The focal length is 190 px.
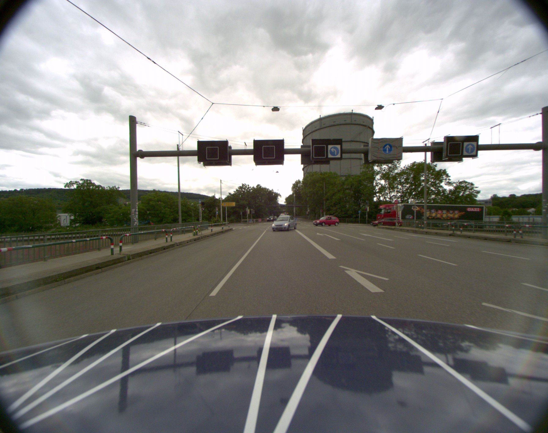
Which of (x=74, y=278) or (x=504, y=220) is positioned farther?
(x=504, y=220)

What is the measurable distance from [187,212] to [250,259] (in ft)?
137

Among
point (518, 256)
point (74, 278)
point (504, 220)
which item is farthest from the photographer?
point (504, 220)

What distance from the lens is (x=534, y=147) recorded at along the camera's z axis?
1149cm

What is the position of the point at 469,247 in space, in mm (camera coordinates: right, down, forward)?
(10572, 1575, 10469)

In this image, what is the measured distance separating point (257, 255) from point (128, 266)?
4775mm

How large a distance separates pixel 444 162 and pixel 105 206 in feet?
181

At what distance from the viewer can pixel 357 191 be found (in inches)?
1758

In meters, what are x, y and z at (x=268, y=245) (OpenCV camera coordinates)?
(-0.35, 1.53, 10.76)

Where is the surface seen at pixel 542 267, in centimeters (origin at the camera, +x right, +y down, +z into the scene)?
(900, 163, 647)

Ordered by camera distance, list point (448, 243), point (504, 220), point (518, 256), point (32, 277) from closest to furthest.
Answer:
1. point (32, 277)
2. point (518, 256)
3. point (448, 243)
4. point (504, 220)

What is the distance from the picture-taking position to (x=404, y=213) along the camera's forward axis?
32.3 meters

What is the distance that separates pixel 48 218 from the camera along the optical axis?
45.3m

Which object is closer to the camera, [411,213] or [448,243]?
[448,243]

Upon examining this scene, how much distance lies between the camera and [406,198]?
129 feet

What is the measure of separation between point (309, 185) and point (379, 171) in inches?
725

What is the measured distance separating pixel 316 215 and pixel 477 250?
55.7 metres

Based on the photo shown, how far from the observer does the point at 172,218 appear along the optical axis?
136 ft

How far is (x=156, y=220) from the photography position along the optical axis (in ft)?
135

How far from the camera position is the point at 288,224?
20.0m

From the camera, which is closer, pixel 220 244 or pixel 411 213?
pixel 220 244

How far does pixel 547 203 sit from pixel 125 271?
21.9m

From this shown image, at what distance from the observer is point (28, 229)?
136 ft
